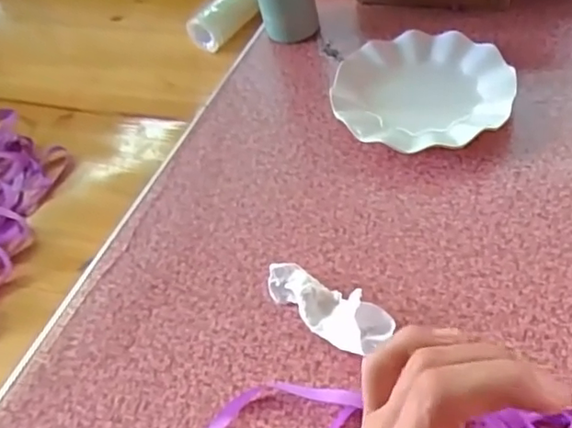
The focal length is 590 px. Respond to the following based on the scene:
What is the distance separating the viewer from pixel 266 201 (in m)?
0.548

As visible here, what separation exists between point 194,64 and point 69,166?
0.207 meters

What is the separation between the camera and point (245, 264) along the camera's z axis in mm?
507

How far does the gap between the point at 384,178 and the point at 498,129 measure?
11.7 cm

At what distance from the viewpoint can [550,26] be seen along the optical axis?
24.76 inches

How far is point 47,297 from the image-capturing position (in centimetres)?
56.5

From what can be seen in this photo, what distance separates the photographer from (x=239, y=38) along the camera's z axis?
0.784 metres

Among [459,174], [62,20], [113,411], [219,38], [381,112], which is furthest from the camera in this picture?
[62,20]

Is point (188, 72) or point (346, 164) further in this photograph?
point (188, 72)

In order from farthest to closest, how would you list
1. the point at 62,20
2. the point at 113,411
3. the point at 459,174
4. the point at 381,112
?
the point at 62,20 > the point at 381,112 > the point at 459,174 > the point at 113,411

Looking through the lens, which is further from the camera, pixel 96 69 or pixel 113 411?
pixel 96 69

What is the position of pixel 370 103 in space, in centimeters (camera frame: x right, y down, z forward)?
(8.6, -11.3, 58.5)

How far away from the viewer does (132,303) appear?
504 millimetres

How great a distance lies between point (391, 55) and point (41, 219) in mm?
391

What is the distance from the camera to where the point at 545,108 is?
0.549m

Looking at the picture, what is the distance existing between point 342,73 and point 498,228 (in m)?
0.240

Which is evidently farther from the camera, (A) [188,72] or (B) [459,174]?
(A) [188,72]

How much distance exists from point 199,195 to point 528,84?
35.0 centimetres

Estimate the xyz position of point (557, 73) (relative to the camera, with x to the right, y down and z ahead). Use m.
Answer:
(0.286, -0.149, 0.578)

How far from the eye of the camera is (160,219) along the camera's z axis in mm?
556

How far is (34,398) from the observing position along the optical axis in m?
0.471

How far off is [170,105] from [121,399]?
0.376 metres

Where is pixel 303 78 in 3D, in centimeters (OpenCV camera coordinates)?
(2.2, -15.1, 65.2)
